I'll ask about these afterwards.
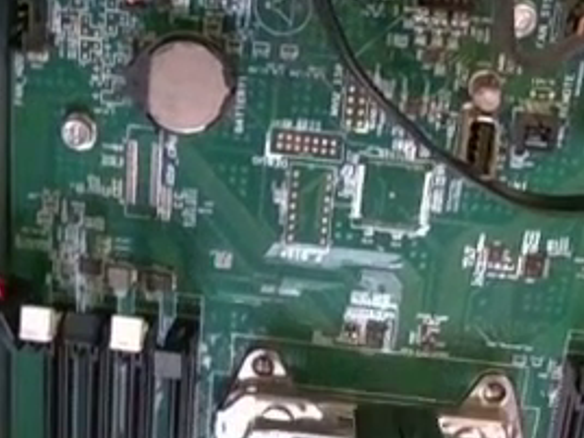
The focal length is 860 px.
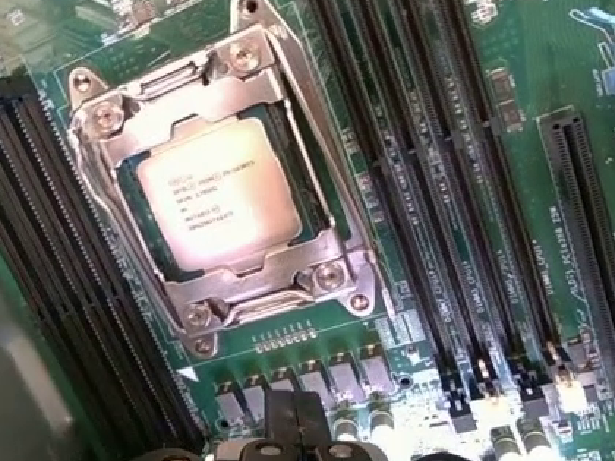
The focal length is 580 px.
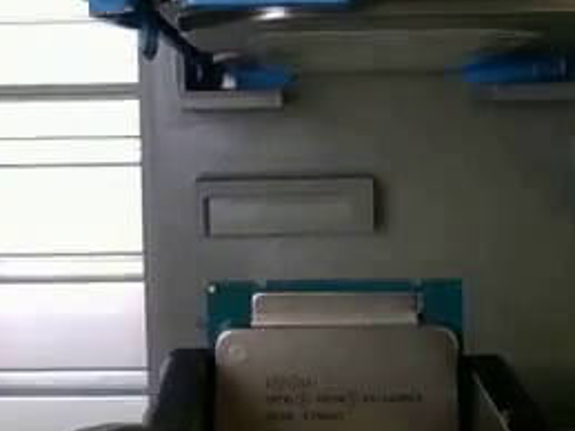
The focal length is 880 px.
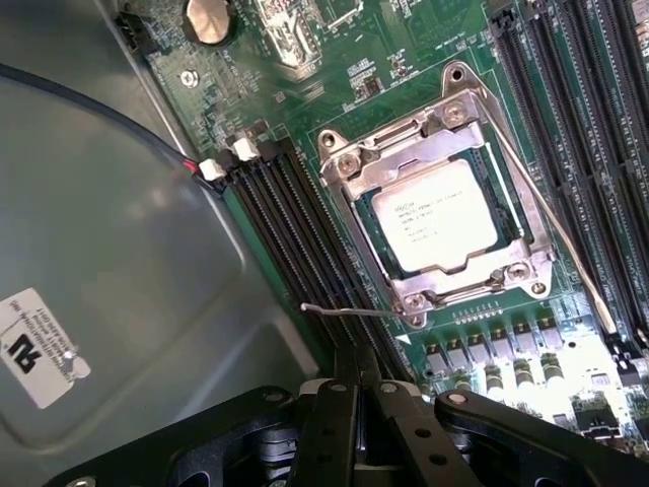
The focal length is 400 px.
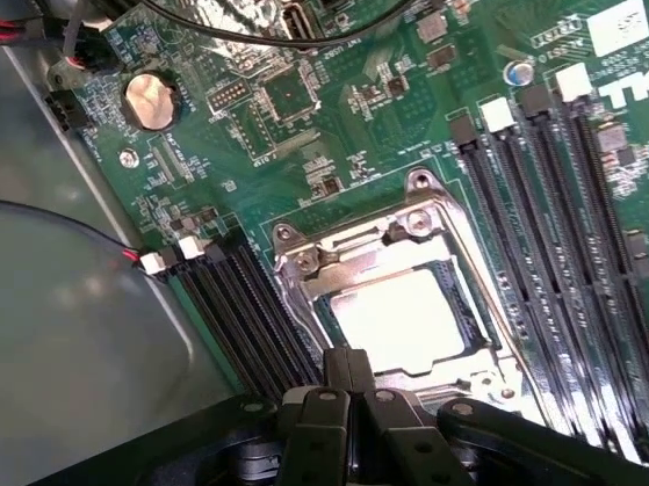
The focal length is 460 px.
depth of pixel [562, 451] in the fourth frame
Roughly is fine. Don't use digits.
eight centimetres
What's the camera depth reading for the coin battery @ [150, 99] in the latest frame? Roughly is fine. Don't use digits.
seventeen centimetres
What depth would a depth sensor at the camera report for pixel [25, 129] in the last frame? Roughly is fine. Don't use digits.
seventeen centimetres
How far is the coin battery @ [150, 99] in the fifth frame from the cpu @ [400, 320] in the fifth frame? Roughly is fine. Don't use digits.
thirteen centimetres
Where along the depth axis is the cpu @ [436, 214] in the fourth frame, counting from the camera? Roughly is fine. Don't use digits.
sixteen centimetres
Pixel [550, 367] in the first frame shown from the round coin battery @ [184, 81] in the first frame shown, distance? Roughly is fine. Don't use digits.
eleven centimetres
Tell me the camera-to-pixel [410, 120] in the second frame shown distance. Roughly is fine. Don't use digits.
seventeen centimetres
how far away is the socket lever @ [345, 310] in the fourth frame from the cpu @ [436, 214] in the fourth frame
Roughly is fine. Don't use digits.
seven centimetres
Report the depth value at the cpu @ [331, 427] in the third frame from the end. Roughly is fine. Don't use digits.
fourteen centimetres
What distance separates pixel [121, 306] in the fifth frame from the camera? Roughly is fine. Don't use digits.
eighteen centimetres
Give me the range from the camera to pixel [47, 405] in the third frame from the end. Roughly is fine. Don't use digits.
thirty centimetres
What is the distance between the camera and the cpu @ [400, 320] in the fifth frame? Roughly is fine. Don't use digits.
eighteen centimetres
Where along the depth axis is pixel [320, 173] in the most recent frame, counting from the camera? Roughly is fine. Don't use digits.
seventeen centimetres
